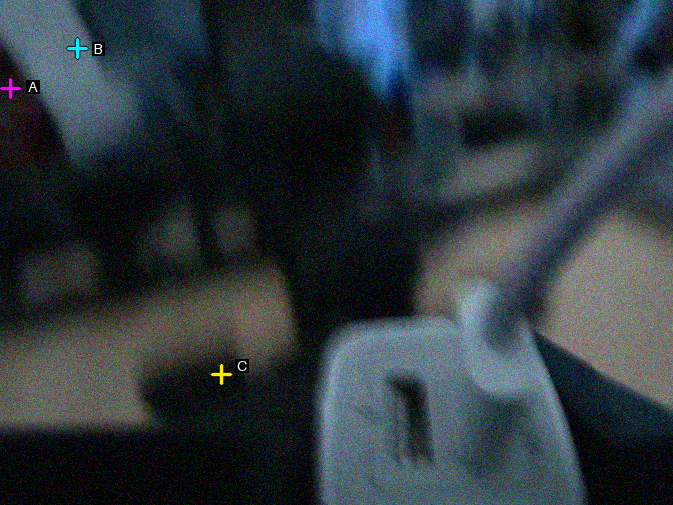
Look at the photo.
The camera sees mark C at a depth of 20cm.
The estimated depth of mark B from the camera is 217cm.
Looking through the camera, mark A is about 179cm away.
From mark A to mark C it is 209cm.
